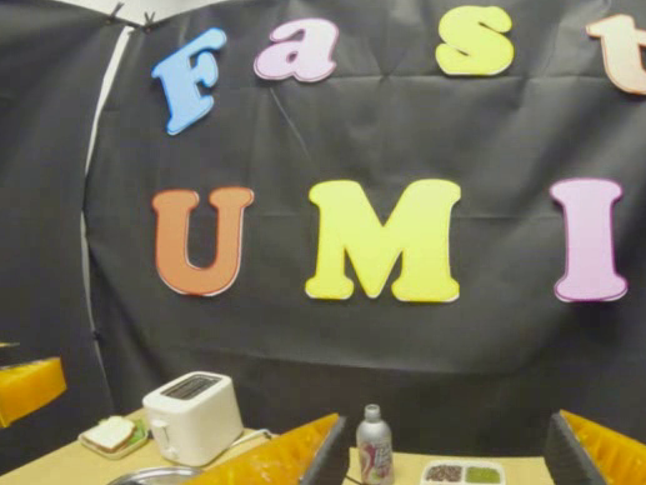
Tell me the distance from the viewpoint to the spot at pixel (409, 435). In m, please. 0.825 metres
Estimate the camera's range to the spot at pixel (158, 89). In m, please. 1.114 metres
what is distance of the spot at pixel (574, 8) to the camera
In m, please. 0.768 metres
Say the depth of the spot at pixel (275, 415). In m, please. 0.932 metres
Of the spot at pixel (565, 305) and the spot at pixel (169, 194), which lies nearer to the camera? the spot at pixel (565, 305)
